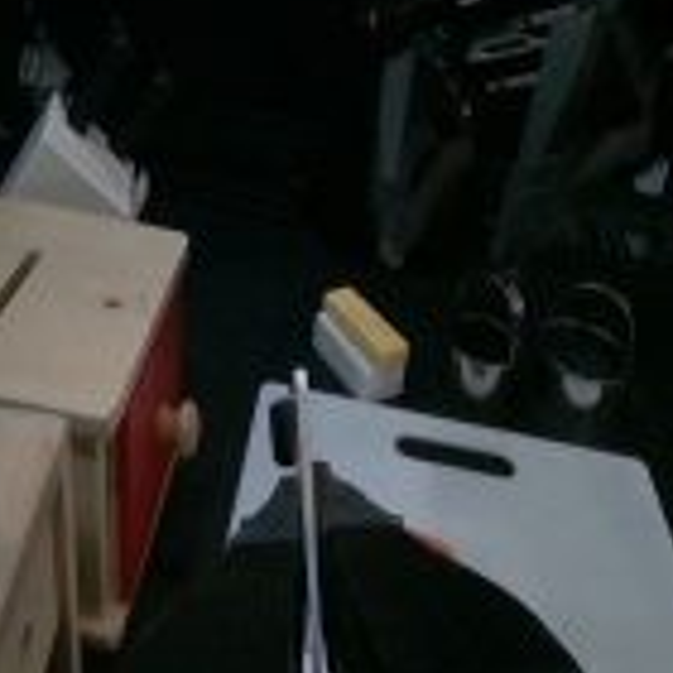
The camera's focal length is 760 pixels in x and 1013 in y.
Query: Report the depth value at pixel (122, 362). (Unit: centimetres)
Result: 32.4 cm
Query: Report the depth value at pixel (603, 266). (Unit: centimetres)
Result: 71.7 cm
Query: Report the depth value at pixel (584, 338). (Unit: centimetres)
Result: 57.9 cm
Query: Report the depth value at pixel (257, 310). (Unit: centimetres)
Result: 58.4 cm
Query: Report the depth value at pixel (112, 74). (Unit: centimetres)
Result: 44.6 cm
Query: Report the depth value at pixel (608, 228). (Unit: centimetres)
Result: 82.7 cm
